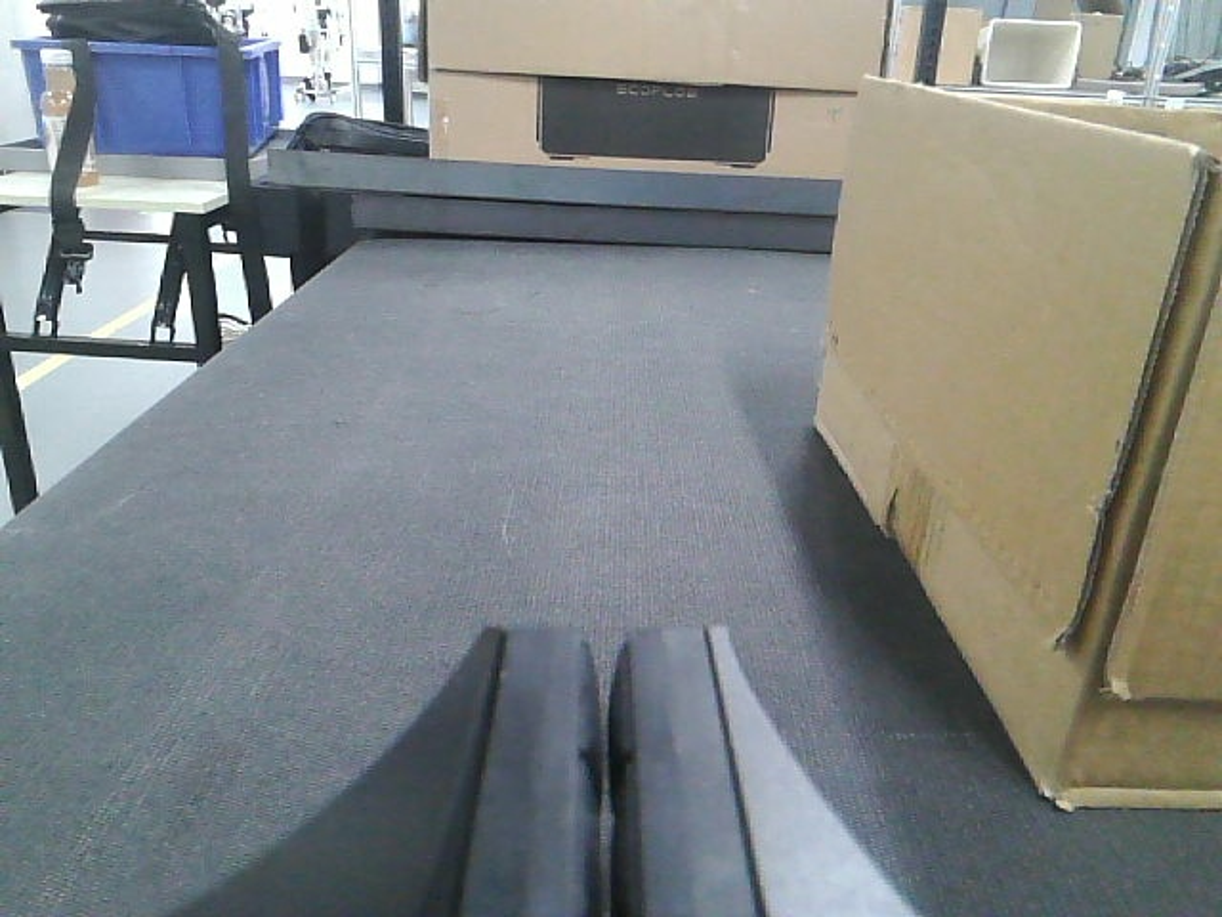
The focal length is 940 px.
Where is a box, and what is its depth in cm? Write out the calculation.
Position in the image: (1020, 415)
Edges: (1018, 106), (1018, 749)
Size in the image = 749 - 106 = 643 px
True size: about 21.3 cm
Depth = focal length * true size / size in the image = 940 * 21.3 / 643 = 31.1 cm
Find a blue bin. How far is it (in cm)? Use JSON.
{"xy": [159, 90], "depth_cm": 134.7}
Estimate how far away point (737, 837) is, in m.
0.071
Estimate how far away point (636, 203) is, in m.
0.983
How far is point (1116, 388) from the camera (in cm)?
25.5
